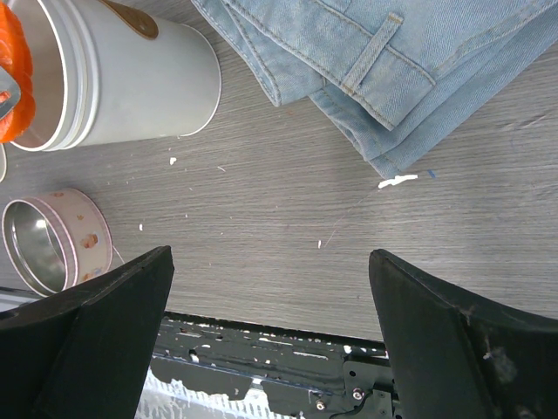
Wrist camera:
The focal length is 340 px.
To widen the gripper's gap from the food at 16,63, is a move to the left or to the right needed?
right
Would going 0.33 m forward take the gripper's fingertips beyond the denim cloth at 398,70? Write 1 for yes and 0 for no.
1
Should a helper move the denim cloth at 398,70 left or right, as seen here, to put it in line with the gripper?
left
